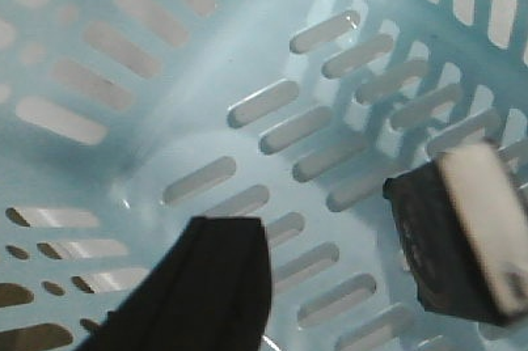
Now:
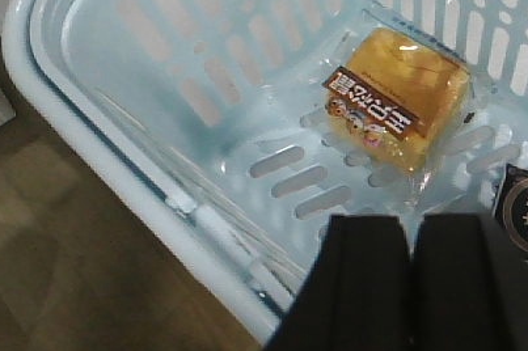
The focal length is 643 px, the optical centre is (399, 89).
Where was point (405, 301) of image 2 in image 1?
on the gripper
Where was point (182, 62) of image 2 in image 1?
[4, 80]
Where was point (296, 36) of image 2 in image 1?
out of view
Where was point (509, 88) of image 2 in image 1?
[520, 61]
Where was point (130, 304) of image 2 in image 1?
hidden
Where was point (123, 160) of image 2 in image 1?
out of view
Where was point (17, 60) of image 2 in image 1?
out of view
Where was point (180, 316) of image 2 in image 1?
hidden
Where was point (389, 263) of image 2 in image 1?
on the gripper
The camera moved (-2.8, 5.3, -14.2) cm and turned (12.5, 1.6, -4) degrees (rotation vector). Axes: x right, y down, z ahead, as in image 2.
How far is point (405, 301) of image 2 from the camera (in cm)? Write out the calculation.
Match in image 1: it moves with the camera, so can't triangulate
Estimated depth: about 8.7 cm
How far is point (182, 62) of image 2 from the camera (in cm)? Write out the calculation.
Match in image 1: (4, 80)
Lens distortion: small
Corrected for the turn = (4, 80) rotated by (-12.5, -1.6, 4) degrees = (-31, 194)
Shift in x = -31 - 182 = -213 px
Pixels from centre = -31 - 399 = -430 px
Depth = (focal length * move right - pixels from centre * move ahead) / shift = (643 * (-2.8) - (-430) * (-14.2)) / (-213) = (-1800.4 - 6106) / (-213) = -7906.4 / (-213) = 37.1 cm
